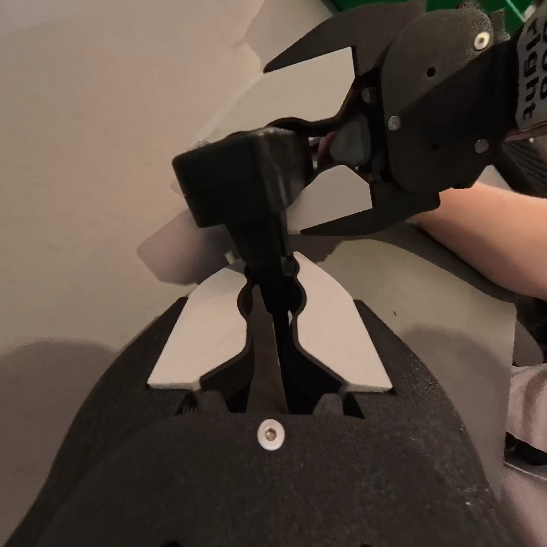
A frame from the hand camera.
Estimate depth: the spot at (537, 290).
Its depth is about 9.2 inches.
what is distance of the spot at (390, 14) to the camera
Around 3.9 inches.
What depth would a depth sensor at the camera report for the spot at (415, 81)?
Approximately 4.0 inches.
